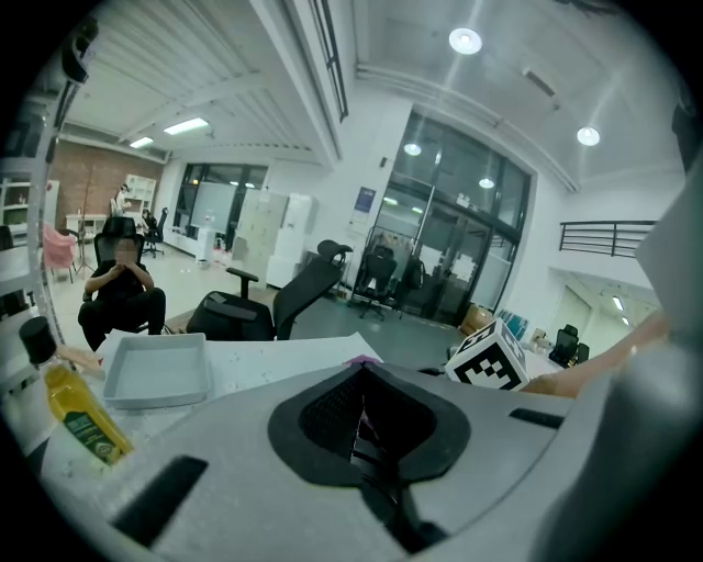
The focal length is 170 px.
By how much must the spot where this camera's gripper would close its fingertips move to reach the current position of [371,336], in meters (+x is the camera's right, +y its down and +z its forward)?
(0.170, 0.684, 2.077)

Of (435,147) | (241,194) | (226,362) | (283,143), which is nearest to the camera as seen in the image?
(226,362)

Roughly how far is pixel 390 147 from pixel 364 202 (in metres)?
1.277

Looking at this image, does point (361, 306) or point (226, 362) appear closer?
point (226, 362)

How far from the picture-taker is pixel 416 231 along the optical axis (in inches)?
123.95

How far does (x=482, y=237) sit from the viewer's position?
3176mm

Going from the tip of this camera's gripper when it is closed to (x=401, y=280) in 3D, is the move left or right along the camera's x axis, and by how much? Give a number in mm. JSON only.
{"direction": "right", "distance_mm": 858}

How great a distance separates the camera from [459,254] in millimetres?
3258

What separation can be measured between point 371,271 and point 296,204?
5.676 ft

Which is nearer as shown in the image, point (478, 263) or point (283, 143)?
point (283, 143)

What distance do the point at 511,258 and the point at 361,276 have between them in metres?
3.780

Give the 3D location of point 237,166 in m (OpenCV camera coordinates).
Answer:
(-2.932, -2.819, 3.028)

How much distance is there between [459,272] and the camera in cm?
333.3

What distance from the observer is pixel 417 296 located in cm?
341.1

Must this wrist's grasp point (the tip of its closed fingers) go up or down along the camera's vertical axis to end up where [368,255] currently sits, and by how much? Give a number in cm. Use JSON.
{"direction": "up", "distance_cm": 46.9}

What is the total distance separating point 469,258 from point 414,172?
2.177 m

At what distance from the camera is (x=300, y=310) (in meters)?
0.876

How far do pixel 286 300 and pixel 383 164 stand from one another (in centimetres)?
304.4

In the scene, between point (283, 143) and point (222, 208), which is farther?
point (222, 208)

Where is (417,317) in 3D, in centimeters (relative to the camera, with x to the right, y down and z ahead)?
(127.6, 77.2, 343.7)

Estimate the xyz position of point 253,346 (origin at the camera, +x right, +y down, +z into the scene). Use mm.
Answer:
(-257, 157, 352)

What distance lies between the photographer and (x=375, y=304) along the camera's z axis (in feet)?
10.662

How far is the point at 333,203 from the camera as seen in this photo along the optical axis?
2.892m

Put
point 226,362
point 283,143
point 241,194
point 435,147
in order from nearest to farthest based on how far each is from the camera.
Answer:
point 226,362
point 283,143
point 435,147
point 241,194

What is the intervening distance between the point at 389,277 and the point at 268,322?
6.192 feet

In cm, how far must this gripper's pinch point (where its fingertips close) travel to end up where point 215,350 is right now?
38.3

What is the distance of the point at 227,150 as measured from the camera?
106.97 inches
